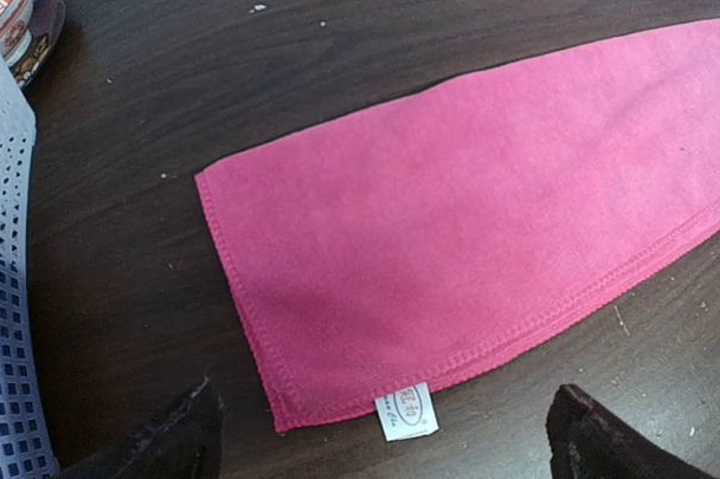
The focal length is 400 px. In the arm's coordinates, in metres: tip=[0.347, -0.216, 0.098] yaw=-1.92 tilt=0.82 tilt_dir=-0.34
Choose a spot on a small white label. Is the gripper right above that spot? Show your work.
Small white label: pixel (406, 410)
Spot straight below the gripper: (386, 392)
Error right in the picture ≈ 0.010 m
Error up in the picture ≈ -0.009 m
Picture right, in the arm's axes = (cos(yaw), sin(yaw)) = (cos(-1.92), sin(-1.92)) = (-0.342, -0.940)
Picture up, in the arm's axes = (-sin(yaw), cos(yaw)) = (0.940, -0.342)
Move = error right × picture right + error up × picture up = 0.010 × (-0.342, -0.940) + (-0.009) × (0.940, -0.342) = (-0.012, -0.006) m
Target = tip + move = (0.347, -0.216) + (-0.012, -0.006) = (0.335, -0.222) m
Length of the move = √((-0.012)² + (-0.006)²) = 0.013 m
Lined up (within 0.02 m)? 0.013 < 0.02, so yes
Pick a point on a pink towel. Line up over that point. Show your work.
Pink towel: pixel (413, 239)
Spot straight below the gripper: (386, 392)
Error right in the picture ≈ 0.013 m
Error up in the picture ≈ 0.073 m
Picture right, in the arm's axes = (cos(yaw), sin(yaw)) = (cos(-1.92), sin(-1.92)) = (-0.342, -0.940)
Picture up, in the arm's axes = (-sin(yaw), cos(yaw)) = (0.940, -0.342)
Move = error right × picture right + error up × picture up = 0.013 × (-0.342, -0.940) + 0.073 × (0.940, -0.342) = (0.064, -0.037) m
Target = tip + move = (0.347, -0.216) + (0.064, -0.037) = (0.411, -0.253) m
Length of the move = √(0.064² + (-0.037)²) = 0.074 m
Lined up already (within 0.02 m)? 0.074 ≥ 0.02, so no
